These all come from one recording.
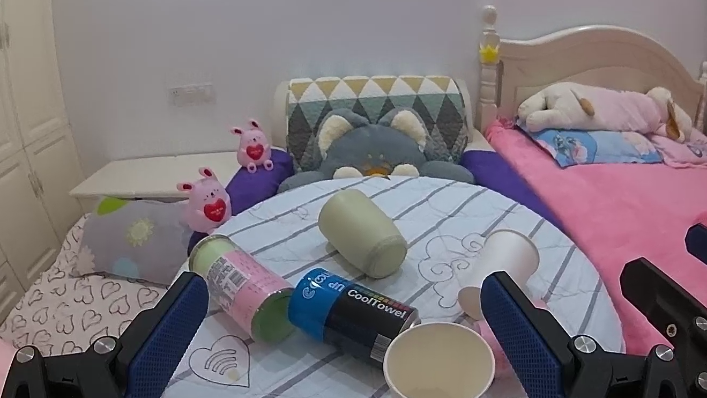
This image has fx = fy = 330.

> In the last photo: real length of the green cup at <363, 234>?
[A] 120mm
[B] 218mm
A
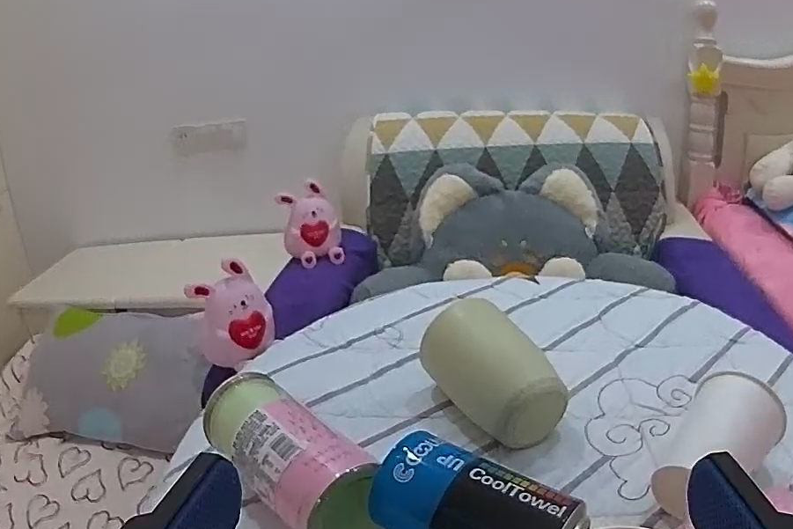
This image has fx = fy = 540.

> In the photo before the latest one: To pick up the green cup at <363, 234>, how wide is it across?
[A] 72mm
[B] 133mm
A
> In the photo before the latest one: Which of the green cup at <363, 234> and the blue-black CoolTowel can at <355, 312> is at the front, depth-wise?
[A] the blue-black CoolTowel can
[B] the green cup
A
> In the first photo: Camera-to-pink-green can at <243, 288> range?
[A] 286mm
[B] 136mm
A
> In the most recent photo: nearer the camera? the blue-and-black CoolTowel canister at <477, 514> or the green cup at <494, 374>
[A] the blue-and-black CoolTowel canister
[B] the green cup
A
